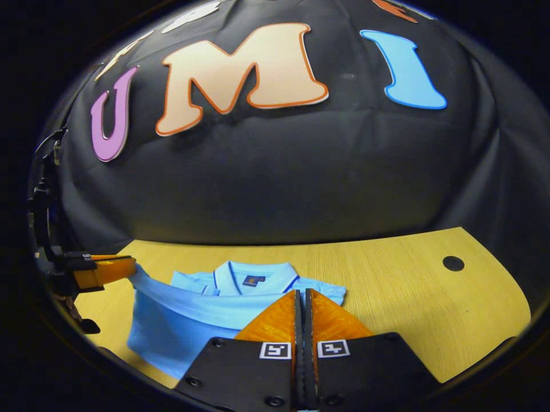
Tell me the distance between the camera and the shirt located at 187,320.
Answer: 21.5 centimeters
What's the depth of point 407,148 in this frame?
Answer: 27.7 centimeters
Has point 410,234 got more than 70 centimeters of space between it and the camera?
Answer: no
Looking at this photo, would you say point 314,111 is nearer to the camera than point 257,275?
Answer: yes
Quick one: depth of point 270,186?
Answer: 34.6 centimeters
